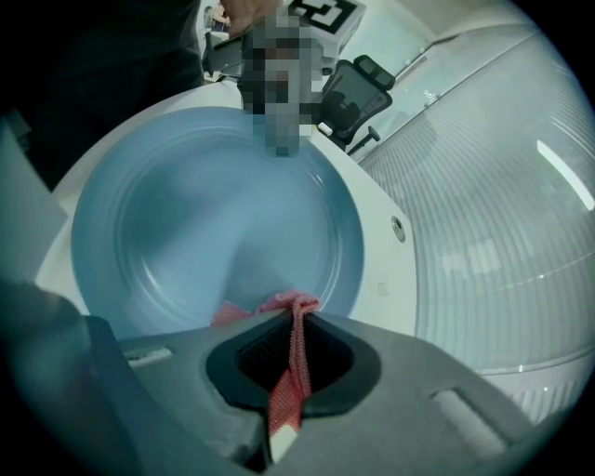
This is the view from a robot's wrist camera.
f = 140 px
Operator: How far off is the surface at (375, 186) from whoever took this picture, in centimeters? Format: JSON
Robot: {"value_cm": 29.6}
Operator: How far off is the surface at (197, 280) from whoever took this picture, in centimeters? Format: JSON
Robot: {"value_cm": 9.4}
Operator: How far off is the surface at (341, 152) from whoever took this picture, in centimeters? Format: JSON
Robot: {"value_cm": 27.1}
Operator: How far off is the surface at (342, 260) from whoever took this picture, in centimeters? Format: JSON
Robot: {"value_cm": 15.2}
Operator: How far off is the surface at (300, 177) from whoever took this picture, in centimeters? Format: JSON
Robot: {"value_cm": 17.0}
